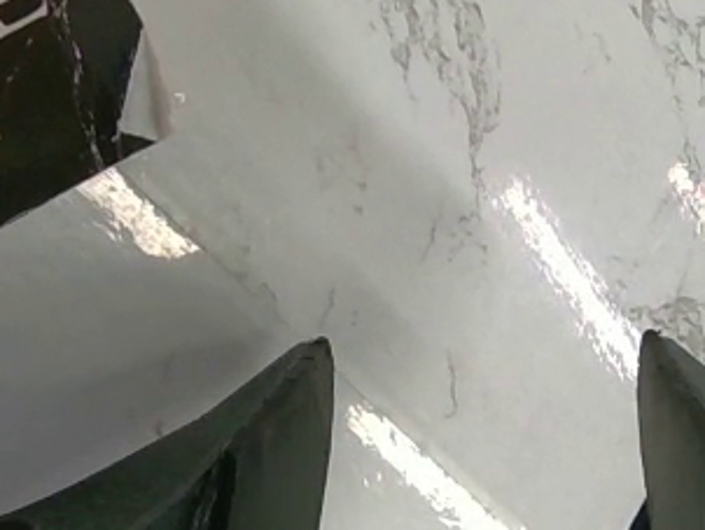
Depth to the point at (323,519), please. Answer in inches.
The point at (323,519) sits about 6.7in away.
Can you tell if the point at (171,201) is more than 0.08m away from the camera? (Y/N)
Y
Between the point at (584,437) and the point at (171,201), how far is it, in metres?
~0.117m
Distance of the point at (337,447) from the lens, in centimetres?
The point at (337,447) sits about 16.9cm away.
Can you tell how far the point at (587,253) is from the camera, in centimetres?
Somewhere near 20.4cm.
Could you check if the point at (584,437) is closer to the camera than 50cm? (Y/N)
Y
